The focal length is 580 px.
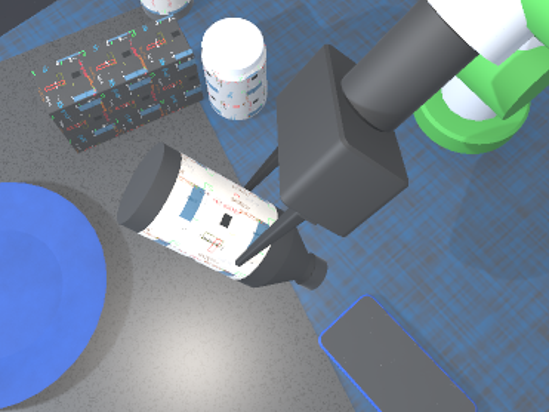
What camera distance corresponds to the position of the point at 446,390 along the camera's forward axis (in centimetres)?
59.1

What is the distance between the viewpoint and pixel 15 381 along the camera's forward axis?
23.01 inches

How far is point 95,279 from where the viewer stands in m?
0.62

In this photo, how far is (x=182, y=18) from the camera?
750mm

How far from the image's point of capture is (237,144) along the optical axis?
0.69 metres

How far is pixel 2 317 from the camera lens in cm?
61.5

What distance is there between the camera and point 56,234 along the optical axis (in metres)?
0.64

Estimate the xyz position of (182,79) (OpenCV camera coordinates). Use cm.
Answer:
(-10.4, -14.3, 64.9)

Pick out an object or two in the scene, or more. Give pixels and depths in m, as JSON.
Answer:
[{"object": "jar", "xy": [236, 68], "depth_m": 0.597}, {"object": "bottle", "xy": [212, 221], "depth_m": 0.430}, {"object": "box", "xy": [120, 83], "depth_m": 0.604}]

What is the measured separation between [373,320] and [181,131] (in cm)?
31.2

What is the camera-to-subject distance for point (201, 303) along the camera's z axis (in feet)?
2.05

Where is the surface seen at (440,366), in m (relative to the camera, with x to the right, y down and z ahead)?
(0.169, 0.164, 0.600)
